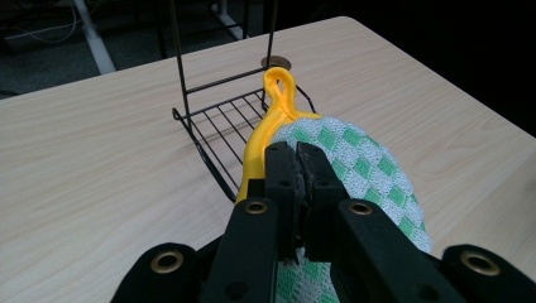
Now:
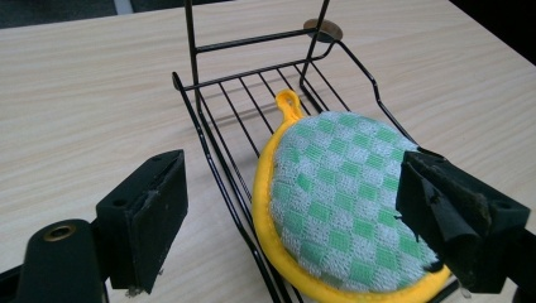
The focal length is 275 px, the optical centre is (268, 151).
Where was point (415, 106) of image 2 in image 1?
[348, 112]
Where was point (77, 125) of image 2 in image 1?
[104, 153]
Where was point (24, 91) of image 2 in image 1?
[61, 134]
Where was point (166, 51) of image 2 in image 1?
[160, 93]
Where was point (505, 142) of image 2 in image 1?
[413, 129]
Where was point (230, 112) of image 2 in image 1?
[214, 131]
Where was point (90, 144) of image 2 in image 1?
[116, 165]
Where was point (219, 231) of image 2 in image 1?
[217, 211]
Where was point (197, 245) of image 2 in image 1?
[203, 221]
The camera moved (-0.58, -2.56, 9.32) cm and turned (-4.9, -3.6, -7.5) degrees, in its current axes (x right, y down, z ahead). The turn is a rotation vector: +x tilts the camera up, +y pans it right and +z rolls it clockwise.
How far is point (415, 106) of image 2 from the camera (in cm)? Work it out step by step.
Same point in image 1: (348, 112)
Lens distortion: small
With the camera's turn undone = (348, 112) rotated by (4.9, 3.6, 7.5) degrees = (375, 99)
Shift in x = 375 - 415 = -40 px
Pixels from centre = 375 - 268 = 107 px
Depth = (focal length * move right - pixels from centre * move ahead) / shift = (275 * (-0.58) - 107 * 9.32) / (-40) = (-159.5 - 997.24) / (-40) = -1156.74 / (-40) = 28.9 cm
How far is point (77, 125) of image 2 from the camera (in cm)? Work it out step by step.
Same point in image 1: (104, 153)
Lens distortion: small
With the camera's turn undone = (104, 153) rotated by (4.9, 3.6, 7.5) degrees = (128, 110)
Shift in x = 128 - 77 = 51 px
Pixels from centre = 128 - 268 = -140 px
Depth = (focal length * move right - pixels from centre * move ahead) / shift = (275 * (-0.58) - (-140) * 9.32) / 51 = (-159.5 - (-1304.8)) / 51 = 1145.3 / 51 = 22.5 cm
